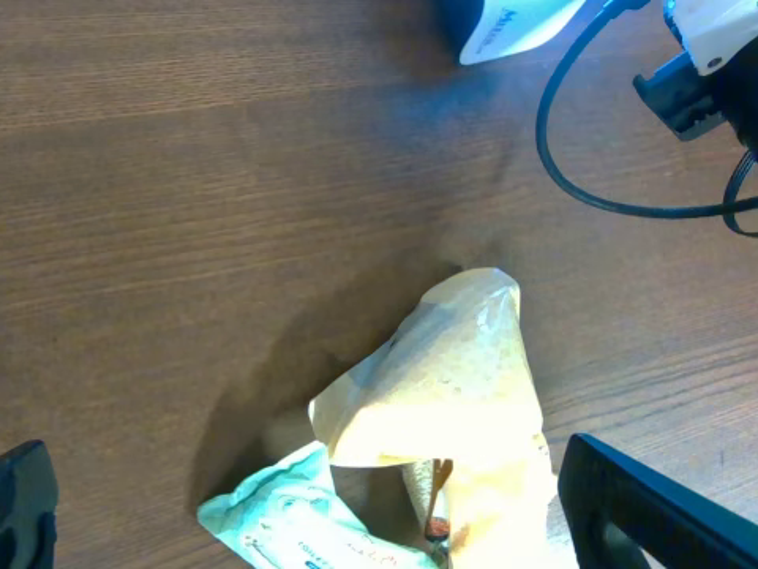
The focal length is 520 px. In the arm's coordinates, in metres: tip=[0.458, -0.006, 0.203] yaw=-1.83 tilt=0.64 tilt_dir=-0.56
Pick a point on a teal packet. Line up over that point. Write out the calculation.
Teal packet: at (283, 520)
Going straight down, the gripper lands at: (228, 396)
Error right in the picture ≈ 0.026 m
Error up in the picture ≈ -0.060 m
Picture right, in the arm's axes = (cos(yaw), sin(yaw)) = (cos(-1.83), sin(-1.83)) = (-0.256, -0.967)
Picture up, in the arm's axes = (-sin(yaw), cos(yaw)) = (0.967, -0.256)
Move = error right * picture right + error up * picture up = 0.026 * (-0.256, -0.967) + (-0.060) * (0.967, -0.256) = (-0.065, -0.010) m
Goal = tip + move = (0.458, -0.006) + (-0.065, -0.010) = (0.393, -0.016) m
Distance to move = sqrt((-0.065)^2 + (-0.010)^2) = 0.066 m
Lined up already (within 0.02 m)? 0.066 >= 0.02, so no
